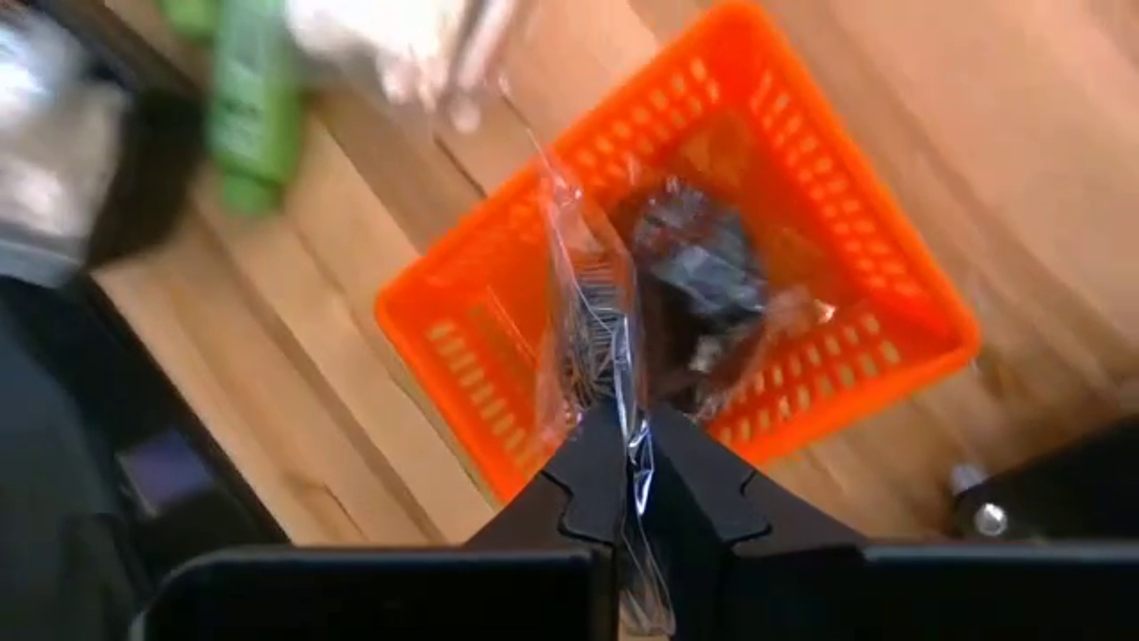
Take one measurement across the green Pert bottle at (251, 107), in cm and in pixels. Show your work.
True span ≈ 3.7 cm
Endpoints: (210, 107), (301, 107)
Span in pixels = 301 - 210 = 91 px
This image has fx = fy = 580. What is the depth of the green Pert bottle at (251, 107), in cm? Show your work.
Depth = focal length × true span / span in pixels = 580 × 3.7 / 91 = 23.6 cm
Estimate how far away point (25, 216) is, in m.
0.243
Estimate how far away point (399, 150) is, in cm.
24.3
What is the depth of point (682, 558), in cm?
7.3
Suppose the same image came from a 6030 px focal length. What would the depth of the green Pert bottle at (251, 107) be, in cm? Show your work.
Depth = focal length × true span / span in pixels = 6030 × 3.7 / 91 = 245.2 cm
